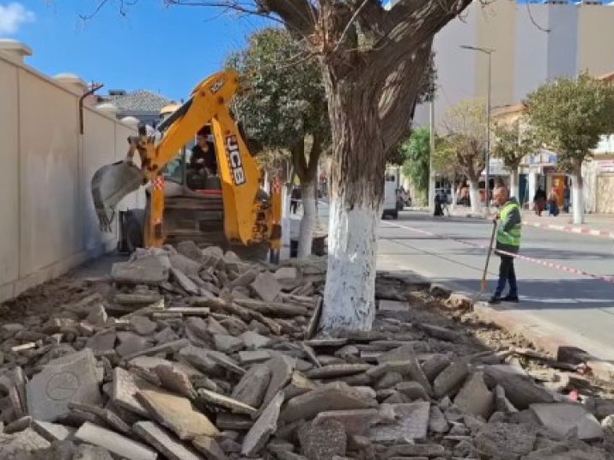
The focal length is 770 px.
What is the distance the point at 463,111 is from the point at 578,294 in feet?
131

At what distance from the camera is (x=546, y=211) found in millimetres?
46183

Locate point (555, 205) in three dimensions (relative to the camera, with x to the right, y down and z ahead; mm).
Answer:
(13291, -1310, 41054)

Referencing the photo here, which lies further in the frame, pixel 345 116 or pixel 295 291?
pixel 295 291

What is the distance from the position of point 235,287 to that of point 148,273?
110cm

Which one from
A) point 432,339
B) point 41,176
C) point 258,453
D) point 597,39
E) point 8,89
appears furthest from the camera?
point 597,39

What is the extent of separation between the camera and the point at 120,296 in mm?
7960

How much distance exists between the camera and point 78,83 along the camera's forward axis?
14752mm

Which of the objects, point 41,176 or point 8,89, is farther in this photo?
point 41,176

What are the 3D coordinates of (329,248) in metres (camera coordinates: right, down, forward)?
(0.22, 0.18, 7.58)

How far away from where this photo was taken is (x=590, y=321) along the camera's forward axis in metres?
9.97

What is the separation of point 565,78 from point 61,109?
2777cm

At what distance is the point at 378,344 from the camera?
674cm

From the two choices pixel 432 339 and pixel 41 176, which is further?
pixel 41 176

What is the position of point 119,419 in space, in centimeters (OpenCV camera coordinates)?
(-103, 104, 421)

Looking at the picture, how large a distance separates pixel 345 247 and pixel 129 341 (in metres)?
2.32

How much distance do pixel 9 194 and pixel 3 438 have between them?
20.1 feet

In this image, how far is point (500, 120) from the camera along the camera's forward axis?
171 ft

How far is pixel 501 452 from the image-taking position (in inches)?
170

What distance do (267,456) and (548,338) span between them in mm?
4965

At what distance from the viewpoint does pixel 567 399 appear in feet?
18.7

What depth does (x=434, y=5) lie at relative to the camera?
6894 mm

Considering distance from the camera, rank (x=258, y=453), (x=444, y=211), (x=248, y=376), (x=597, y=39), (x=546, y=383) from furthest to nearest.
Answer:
(x=597, y=39) → (x=444, y=211) → (x=546, y=383) → (x=248, y=376) → (x=258, y=453)
